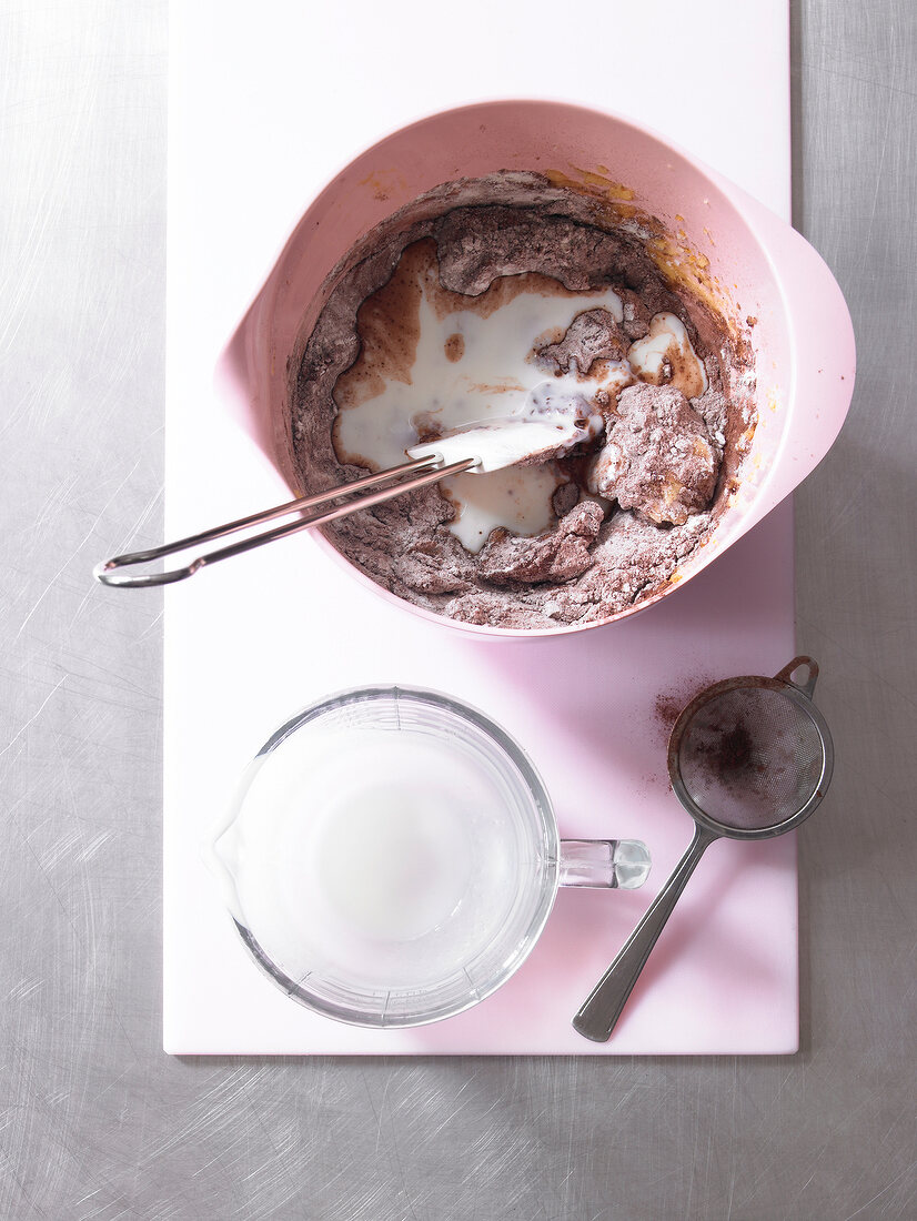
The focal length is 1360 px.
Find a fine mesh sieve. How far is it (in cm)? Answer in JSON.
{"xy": [726, 796], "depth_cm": 68.2}
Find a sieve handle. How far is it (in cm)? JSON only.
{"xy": [636, 949], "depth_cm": 67.9}
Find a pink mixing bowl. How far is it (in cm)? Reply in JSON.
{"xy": [631, 190], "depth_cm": 62.9}
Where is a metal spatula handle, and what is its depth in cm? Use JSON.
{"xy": [298, 505], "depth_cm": 56.3}
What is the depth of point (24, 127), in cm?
73.0
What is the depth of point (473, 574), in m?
0.660
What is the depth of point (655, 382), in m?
0.672
